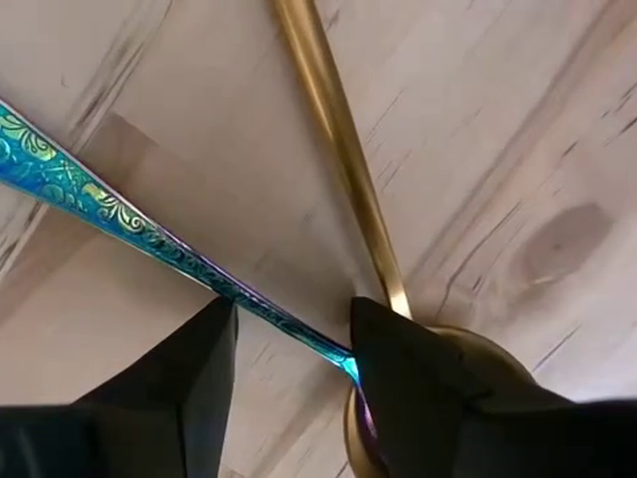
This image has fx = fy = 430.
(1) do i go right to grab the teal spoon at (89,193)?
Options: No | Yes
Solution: No
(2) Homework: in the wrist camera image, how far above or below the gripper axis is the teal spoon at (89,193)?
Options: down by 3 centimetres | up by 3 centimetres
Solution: up by 3 centimetres
